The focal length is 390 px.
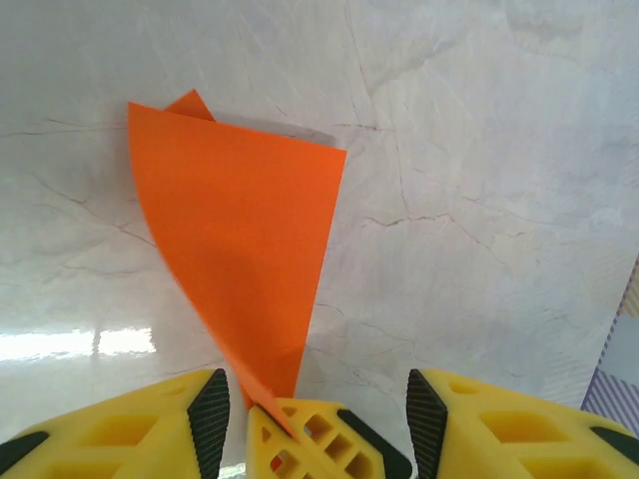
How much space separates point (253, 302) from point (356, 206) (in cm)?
7.0

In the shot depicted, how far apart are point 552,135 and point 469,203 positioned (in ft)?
0.333

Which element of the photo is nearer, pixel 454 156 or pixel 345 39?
pixel 345 39

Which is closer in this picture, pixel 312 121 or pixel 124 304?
pixel 124 304

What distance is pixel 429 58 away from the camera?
20.0 centimetres

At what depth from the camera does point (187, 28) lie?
133 millimetres

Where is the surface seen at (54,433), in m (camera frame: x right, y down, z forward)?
(-0.042, 0.031, 0.062)

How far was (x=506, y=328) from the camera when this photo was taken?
0.329 meters

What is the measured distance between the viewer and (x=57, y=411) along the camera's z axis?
14.2cm

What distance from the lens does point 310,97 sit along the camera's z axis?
16.7cm

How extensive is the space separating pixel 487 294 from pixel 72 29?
0.955 ft

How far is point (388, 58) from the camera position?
185 millimetres

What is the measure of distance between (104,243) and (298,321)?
0.097 metres

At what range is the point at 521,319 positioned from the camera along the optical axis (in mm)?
341

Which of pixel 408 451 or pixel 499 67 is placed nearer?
pixel 499 67

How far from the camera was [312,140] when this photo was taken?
0.568ft

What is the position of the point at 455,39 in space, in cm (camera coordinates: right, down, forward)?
(7.6, -10.7, 20.7)
